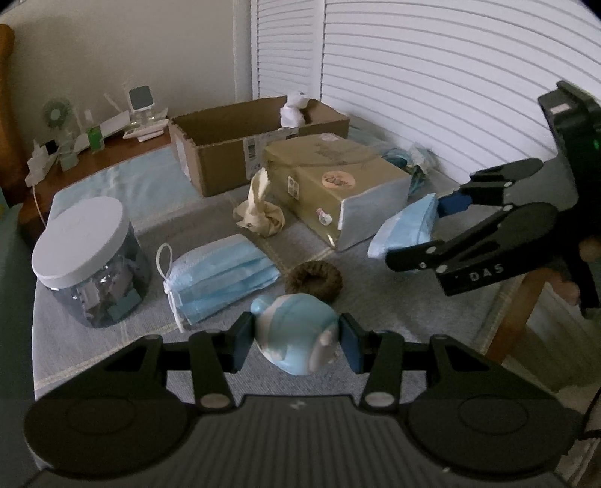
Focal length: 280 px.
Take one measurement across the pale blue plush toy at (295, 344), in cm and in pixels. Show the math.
Physical size: about 4.1 cm
Edges: (293, 294), (297, 375)
Apparent size = sqrt((297 - 293)^2 + (375 - 294)^2) = 81 px
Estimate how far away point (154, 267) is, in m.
0.241
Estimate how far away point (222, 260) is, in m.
0.213
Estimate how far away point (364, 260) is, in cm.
24.8
